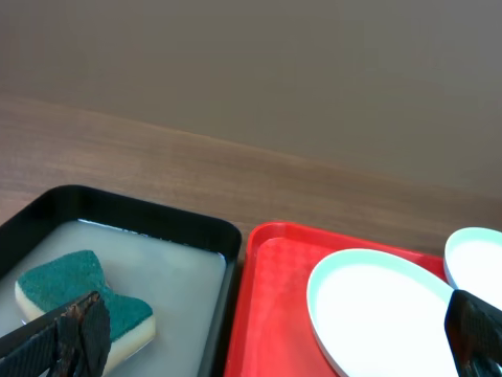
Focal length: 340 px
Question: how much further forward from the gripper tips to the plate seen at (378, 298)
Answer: 19.5 cm

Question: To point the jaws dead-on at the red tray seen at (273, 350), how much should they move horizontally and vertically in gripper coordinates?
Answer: Left 0.4 cm and down 16.1 cm

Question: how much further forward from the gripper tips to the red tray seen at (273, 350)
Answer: 11.5 cm

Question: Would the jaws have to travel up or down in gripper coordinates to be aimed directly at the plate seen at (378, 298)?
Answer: Down

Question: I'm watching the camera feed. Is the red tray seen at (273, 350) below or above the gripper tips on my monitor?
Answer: Below

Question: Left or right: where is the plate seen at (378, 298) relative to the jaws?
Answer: Right

